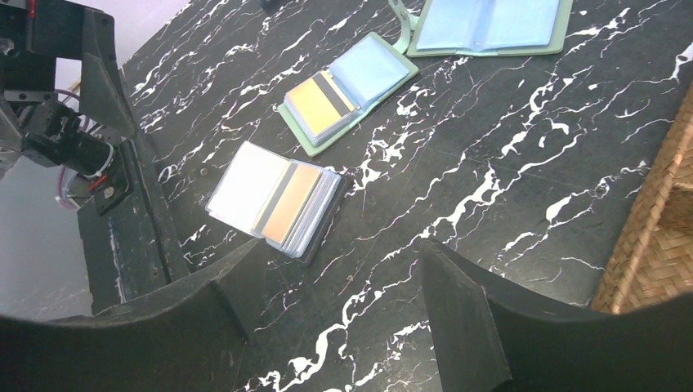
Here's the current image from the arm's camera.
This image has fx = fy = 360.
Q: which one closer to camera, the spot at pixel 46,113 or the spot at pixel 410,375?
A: The spot at pixel 410,375
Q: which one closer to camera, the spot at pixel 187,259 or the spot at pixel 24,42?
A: The spot at pixel 24,42
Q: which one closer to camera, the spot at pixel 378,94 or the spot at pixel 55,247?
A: The spot at pixel 378,94
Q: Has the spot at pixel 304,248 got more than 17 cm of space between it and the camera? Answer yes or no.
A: Yes
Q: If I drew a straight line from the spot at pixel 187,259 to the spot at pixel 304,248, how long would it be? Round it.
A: 18 cm
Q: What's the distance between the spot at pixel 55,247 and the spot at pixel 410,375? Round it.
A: 59 cm
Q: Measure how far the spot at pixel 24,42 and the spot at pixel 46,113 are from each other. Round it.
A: 22 cm
